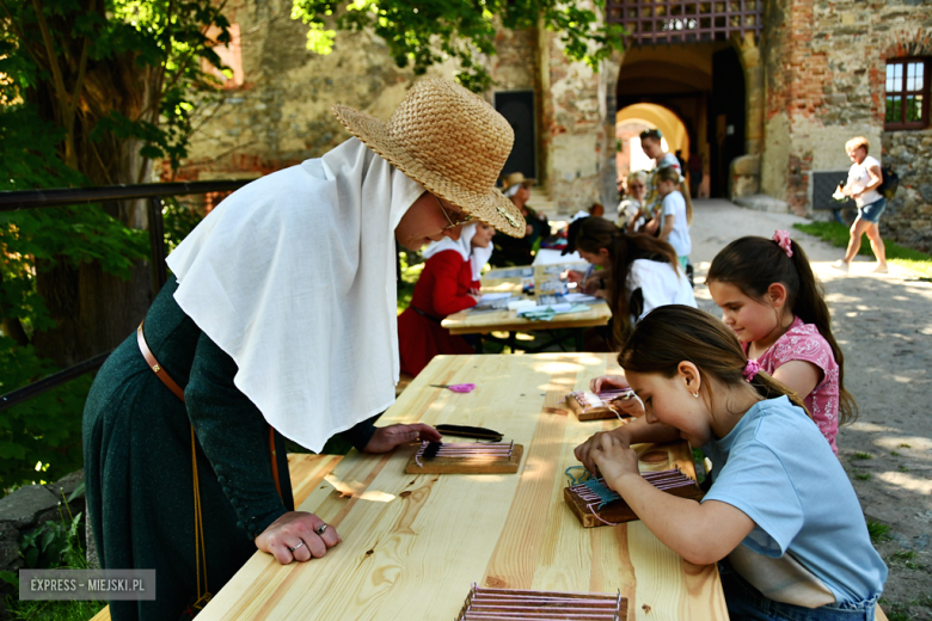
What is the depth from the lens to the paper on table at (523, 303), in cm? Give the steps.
Edge pixels: (507, 306), (536, 303)
Physical size across the view ~ 18.1 cm
Apparent size = sqrt((536 - 507)**2 + (306 - 303)**2) = 29 px
Focal length ~ 720 px
Depth = focal length * physical size / apparent size = 720 * 18.1 / 29 = 449.4 cm
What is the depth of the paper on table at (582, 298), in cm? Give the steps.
Edge pixels: (563, 298), (597, 298)
Physical size across the view ~ 21.4 cm
Apparent size = 597 - 563 = 34 px
Depth = focal length * physical size / apparent size = 720 * 21.4 / 34 = 453.2 cm
